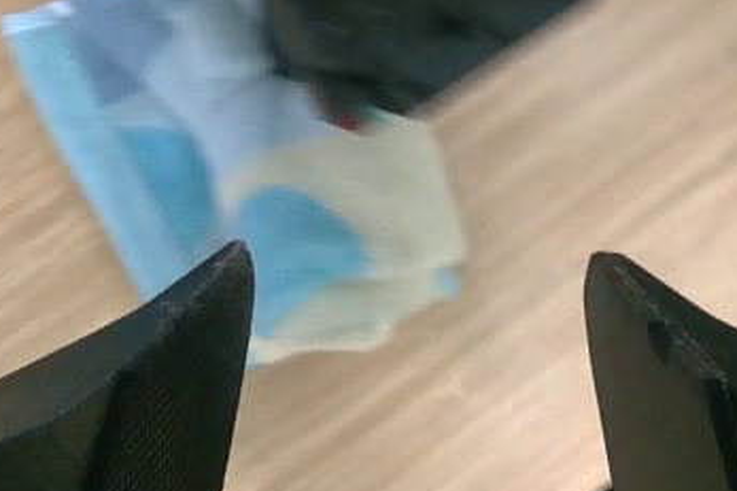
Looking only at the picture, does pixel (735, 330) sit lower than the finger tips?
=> Yes.
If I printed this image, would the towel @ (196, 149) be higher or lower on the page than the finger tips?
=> In the image, the towel @ (196, 149) appears higher than the finger tips.
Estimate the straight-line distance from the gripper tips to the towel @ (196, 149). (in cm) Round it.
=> I estimate 12 cm.
